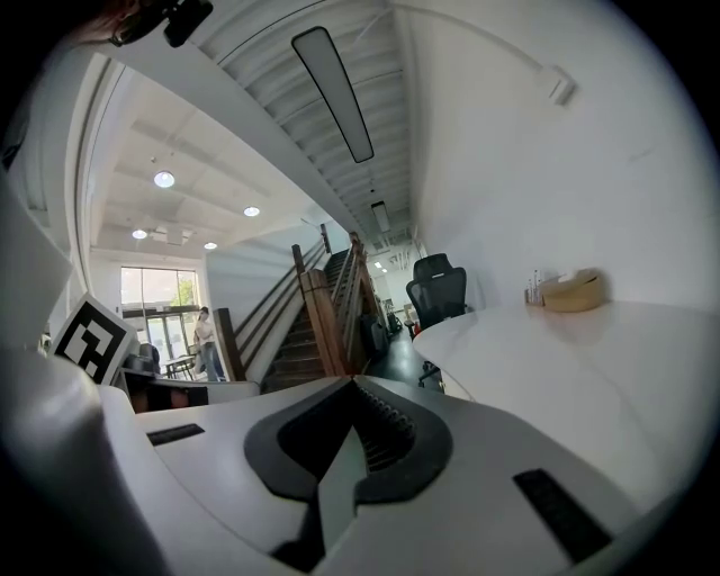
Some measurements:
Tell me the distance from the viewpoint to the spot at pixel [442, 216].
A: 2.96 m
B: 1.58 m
B: 1.58 m
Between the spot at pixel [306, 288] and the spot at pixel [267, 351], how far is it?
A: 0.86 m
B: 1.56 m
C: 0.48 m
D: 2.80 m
B: 1.56 m
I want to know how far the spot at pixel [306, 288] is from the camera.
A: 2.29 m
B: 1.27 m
B: 1.27 m
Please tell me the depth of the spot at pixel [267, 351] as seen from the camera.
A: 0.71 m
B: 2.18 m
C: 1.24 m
B: 2.18 m
